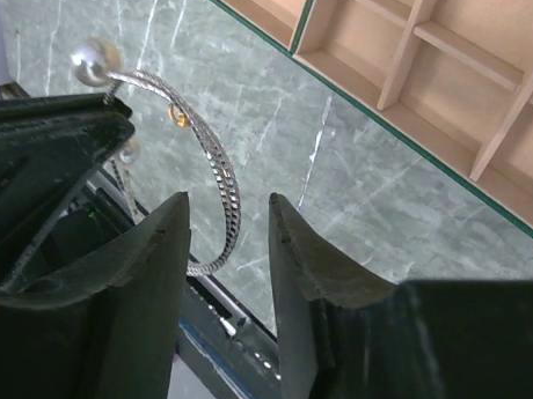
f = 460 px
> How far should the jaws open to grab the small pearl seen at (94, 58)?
1.5 centimeters
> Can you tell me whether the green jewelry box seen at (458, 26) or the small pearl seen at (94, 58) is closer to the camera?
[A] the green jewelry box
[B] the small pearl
[B] the small pearl
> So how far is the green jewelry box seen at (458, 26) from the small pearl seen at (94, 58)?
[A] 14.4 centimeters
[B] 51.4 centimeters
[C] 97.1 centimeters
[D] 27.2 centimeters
[A] 14.4 centimeters
